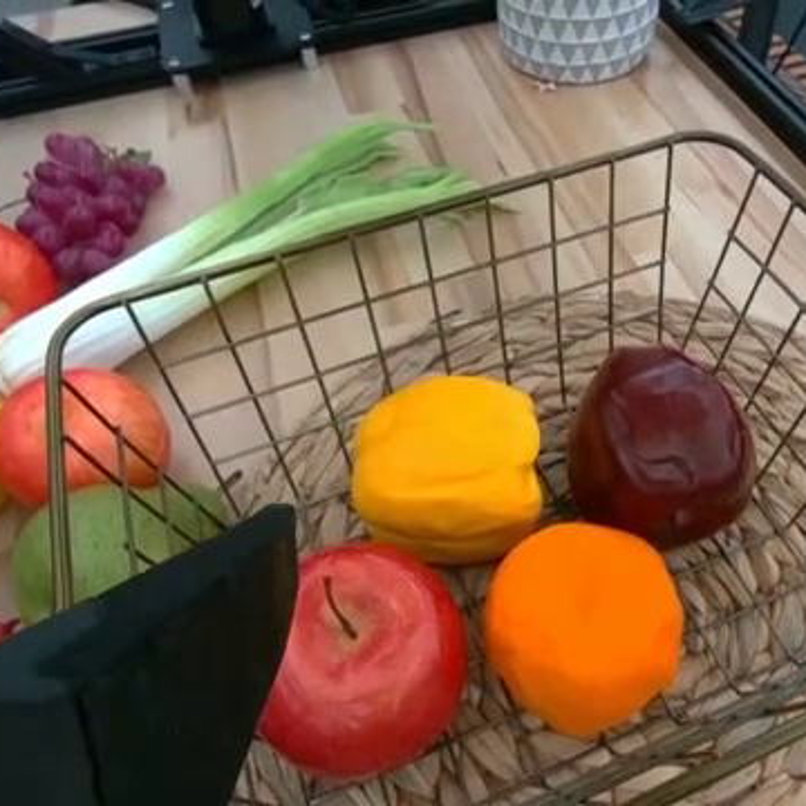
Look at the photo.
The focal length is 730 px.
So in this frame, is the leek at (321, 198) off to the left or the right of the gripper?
Left
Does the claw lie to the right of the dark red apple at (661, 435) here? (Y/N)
N
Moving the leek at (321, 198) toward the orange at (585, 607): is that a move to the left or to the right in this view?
Right
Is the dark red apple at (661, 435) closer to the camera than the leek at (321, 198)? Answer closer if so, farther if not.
Closer
